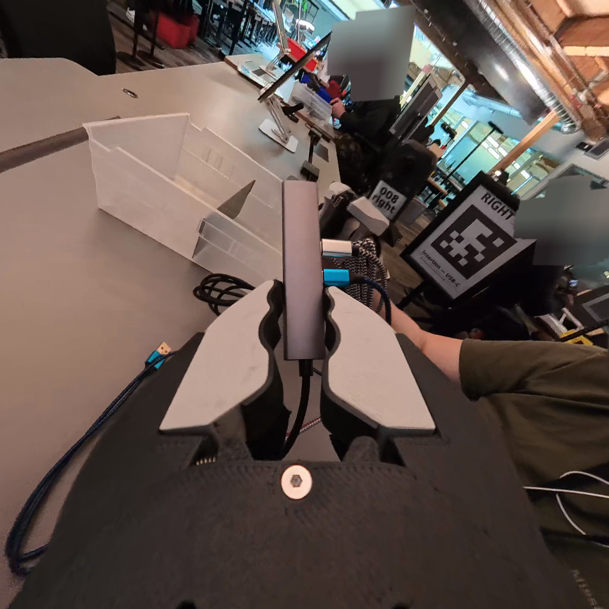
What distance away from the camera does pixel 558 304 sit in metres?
1.48

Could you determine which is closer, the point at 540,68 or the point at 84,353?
the point at 84,353

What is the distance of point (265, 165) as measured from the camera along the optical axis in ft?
2.73

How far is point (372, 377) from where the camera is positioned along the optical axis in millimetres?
76

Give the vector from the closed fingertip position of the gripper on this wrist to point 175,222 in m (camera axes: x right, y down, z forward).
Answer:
(-0.164, -0.095, 0.183)

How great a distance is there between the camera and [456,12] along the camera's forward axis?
434.3cm

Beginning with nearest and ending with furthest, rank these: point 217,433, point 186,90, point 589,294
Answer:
point 217,433 → point 186,90 → point 589,294

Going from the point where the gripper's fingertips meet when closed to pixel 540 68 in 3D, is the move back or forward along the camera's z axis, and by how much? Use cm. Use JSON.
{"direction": "forward", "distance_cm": 418.9}

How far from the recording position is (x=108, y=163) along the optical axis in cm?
29.0

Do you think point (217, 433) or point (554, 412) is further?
point (554, 412)

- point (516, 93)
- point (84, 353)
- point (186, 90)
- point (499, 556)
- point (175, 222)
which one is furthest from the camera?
point (516, 93)

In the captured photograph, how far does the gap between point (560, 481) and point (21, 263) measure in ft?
2.05

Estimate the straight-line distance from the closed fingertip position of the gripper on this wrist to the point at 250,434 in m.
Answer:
0.09

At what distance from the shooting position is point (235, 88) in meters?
1.22

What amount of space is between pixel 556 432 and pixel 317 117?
1.99 m

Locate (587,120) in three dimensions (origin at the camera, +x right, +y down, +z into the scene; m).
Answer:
(5.290, -3.431, 4.769)

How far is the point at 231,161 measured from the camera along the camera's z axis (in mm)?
453

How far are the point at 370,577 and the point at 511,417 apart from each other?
444 mm

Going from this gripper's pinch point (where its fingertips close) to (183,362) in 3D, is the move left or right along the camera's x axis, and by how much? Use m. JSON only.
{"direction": "left", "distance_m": 0.038}

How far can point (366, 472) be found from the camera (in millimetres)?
51

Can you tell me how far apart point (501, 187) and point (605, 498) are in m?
0.66

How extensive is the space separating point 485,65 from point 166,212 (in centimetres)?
711.7

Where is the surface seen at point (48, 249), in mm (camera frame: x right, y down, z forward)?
(-273, -59, 272)

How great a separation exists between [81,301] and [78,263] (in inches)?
2.02

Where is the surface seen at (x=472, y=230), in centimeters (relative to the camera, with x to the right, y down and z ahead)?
(47.0, -20.9, 71.7)

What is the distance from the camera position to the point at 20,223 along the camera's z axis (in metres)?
0.27
